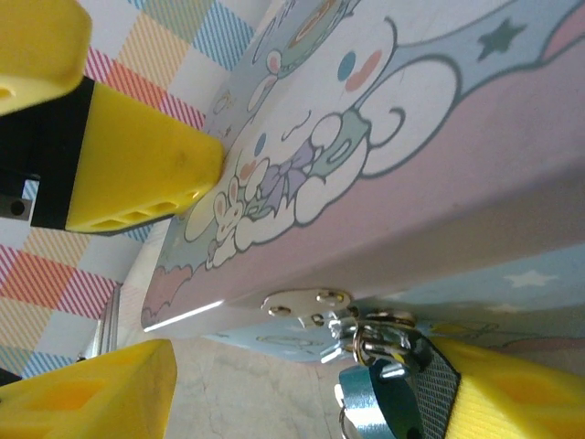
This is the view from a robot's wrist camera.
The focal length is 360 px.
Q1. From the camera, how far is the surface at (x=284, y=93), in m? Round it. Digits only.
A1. 0.10

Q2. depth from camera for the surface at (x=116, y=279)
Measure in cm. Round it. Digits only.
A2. 66

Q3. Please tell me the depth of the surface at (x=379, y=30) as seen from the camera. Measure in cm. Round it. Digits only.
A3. 7

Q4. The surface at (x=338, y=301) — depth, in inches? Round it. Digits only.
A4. 3

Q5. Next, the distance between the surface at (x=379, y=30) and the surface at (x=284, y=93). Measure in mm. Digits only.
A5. 36

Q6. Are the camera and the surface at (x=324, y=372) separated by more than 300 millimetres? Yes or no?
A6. No

